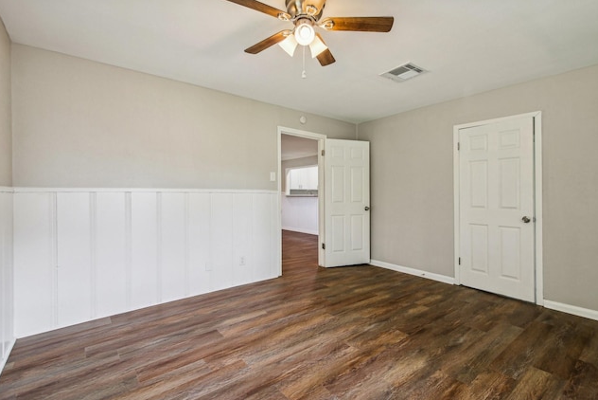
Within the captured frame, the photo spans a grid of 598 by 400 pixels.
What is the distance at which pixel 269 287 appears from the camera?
11.4 ft

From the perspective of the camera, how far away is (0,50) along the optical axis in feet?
6.64

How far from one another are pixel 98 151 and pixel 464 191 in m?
4.11

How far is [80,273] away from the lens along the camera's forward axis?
2.54 metres

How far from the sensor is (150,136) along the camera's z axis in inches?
116

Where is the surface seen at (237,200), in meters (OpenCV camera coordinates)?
(-0.77, 0.01, 3.55)

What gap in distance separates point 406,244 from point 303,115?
2.48 m

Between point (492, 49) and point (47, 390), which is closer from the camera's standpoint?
point (47, 390)

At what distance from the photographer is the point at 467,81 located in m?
3.06

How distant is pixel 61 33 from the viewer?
2.22 meters

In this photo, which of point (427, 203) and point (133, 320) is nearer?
point (133, 320)

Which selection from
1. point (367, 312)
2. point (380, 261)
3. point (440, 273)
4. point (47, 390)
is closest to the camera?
point (47, 390)

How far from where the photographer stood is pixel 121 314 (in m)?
2.71

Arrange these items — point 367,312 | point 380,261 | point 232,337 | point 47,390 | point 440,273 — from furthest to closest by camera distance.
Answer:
point 380,261
point 440,273
point 367,312
point 232,337
point 47,390

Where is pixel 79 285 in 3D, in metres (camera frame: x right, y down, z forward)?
(-1.98, 0.77, 2.54)

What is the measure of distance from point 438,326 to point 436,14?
2469mm

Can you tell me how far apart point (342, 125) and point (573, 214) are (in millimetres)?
3126

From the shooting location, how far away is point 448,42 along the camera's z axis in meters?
2.30

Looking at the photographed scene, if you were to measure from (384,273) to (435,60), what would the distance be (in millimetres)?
2838

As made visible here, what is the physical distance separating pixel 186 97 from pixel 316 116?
77.2 inches

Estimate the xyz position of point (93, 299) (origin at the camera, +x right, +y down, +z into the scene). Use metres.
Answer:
(-1.91, 0.92, 2.60)

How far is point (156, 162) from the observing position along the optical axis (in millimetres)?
2987

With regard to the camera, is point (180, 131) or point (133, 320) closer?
point (133, 320)
